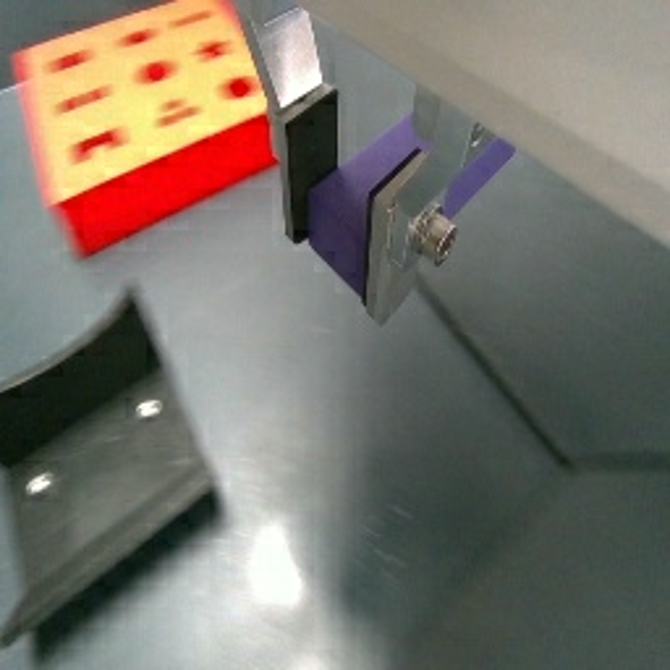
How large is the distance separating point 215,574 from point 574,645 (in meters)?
0.196

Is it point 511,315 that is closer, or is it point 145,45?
point 511,315

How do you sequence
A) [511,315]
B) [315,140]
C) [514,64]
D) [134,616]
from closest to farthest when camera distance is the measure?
[514,64] < [315,140] < [134,616] < [511,315]

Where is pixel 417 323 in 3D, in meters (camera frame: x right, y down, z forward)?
(0.075, -0.007, 0.339)

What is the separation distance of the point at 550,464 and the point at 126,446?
296 mm

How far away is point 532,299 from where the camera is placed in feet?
0.960

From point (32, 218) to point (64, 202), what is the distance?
0.310 ft

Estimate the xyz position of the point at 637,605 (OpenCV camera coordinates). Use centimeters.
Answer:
(14.6, 9.6, 19.1)

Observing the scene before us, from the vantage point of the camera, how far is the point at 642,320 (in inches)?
10.04

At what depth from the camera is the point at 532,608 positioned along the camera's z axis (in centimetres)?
21.2

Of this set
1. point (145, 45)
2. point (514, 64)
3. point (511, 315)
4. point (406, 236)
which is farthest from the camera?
point (145, 45)

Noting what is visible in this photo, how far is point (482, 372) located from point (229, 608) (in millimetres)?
219

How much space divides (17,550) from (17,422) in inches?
2.36

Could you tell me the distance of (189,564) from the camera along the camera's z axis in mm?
256

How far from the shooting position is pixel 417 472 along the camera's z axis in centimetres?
28.2

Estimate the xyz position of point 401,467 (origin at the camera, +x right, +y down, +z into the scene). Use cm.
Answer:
(5.2, 6.9, 28.4)

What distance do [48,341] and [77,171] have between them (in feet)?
0.373

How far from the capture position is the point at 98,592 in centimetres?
24.8

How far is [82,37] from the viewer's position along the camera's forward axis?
0.464 m

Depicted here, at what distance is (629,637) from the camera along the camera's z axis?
0.183 m

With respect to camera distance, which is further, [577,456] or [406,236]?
[577,456]

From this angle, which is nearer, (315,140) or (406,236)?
(406,236)

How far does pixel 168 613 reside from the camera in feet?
0.797
